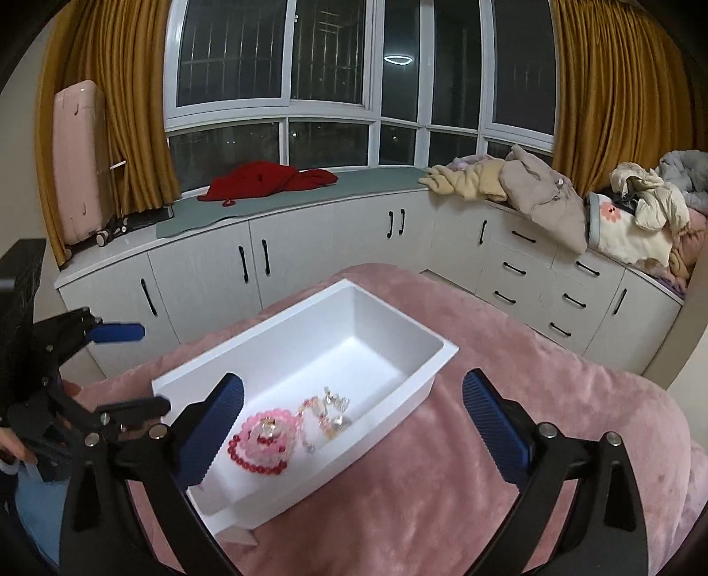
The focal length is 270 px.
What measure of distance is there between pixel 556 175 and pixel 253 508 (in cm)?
164.4

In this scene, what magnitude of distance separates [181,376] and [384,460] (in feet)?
0.799

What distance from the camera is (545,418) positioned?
0.867 ft

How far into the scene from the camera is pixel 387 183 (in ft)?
4.223

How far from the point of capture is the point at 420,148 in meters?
1.987

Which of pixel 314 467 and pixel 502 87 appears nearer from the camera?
pixel 314 467

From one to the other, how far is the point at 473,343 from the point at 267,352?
297mm

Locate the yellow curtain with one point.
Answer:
(132, 110)

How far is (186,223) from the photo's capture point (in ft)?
2.454

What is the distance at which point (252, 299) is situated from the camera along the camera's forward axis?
96.5 centimetres

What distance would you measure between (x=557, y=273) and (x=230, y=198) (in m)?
1.484

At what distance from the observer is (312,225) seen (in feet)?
3.243

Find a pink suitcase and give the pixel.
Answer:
(79, 163)

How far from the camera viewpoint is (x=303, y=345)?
1.180 feet

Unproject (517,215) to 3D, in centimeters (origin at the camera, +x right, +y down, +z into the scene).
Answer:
(76.9, -37.2, 107.5)

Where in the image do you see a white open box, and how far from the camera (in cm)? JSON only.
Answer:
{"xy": [265, 328], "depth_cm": 30.6}

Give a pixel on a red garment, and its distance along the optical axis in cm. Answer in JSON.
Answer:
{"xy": [265, 179], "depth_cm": 101.9}

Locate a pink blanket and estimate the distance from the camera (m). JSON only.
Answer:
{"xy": [442, 465], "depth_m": 0.251}

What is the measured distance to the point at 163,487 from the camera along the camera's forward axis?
0.042 meters

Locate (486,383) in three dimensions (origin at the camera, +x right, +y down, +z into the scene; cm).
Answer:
(5.3, 3.5, 9.5)

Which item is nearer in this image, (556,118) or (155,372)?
(155,372)
